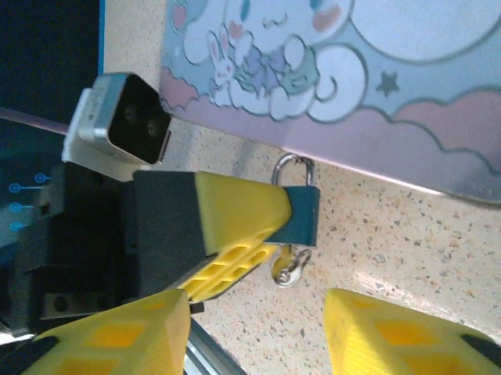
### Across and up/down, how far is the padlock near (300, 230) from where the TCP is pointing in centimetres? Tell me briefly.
1.8 cm to the right and 0.4 cm up, roughly.

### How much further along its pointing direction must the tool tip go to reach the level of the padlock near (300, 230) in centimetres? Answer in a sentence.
It's 3.4 cm.

